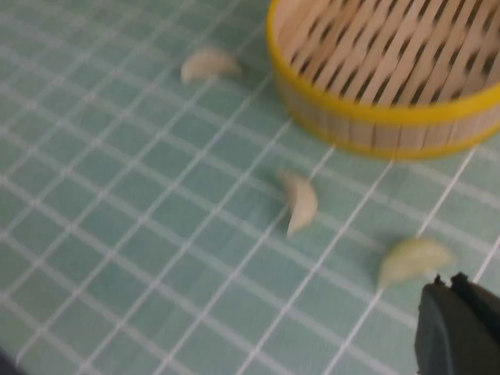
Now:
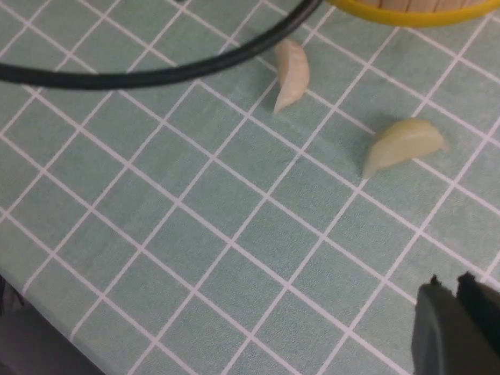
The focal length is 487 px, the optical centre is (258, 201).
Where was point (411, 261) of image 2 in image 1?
hidden
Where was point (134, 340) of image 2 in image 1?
out of view
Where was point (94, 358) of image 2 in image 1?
out of view
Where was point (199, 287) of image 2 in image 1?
out of view
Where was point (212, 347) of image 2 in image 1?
out of view
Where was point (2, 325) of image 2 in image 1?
out of view
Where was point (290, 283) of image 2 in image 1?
out of view
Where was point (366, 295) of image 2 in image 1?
out of view
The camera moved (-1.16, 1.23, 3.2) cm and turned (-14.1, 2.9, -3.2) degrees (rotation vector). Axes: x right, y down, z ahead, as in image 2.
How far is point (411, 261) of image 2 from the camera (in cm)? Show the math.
Same point in image 1: hidden, so can't triangulate
Depth by eye ≈ 31.6 cm
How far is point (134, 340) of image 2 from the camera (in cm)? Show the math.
Same point in image 1: out of view, so can't triangulate
Depth by eye ≈ 32.3 cm
